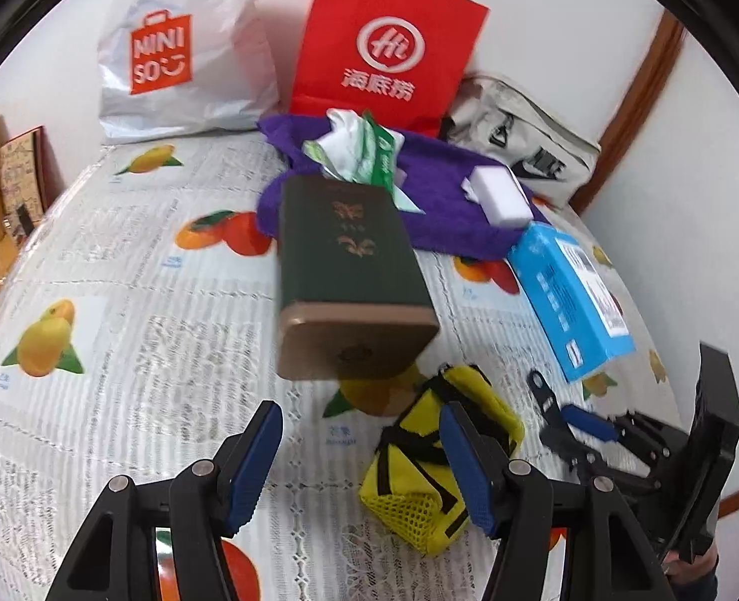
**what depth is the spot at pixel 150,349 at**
151 millimetres.

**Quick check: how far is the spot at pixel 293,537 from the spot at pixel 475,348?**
182 millimetres.

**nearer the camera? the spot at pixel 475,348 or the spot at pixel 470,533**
The spot at pixel 470,533.

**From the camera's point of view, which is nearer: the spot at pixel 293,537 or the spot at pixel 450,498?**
The spot at pixel 293,537.

